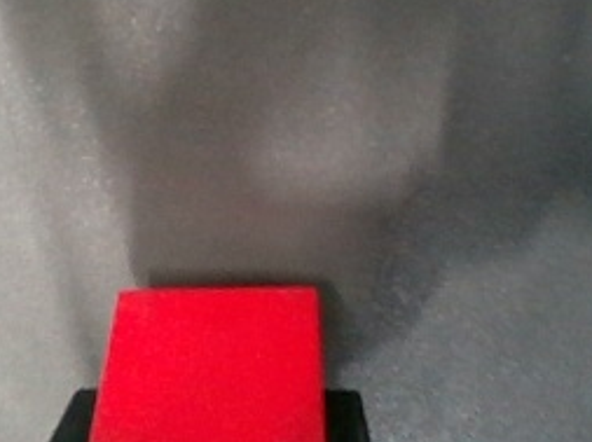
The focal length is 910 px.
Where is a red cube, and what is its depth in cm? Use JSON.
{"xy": [207, 438], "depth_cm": 13.2}
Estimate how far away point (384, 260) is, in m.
0.16
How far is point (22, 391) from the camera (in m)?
0.19
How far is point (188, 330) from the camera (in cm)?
15.0
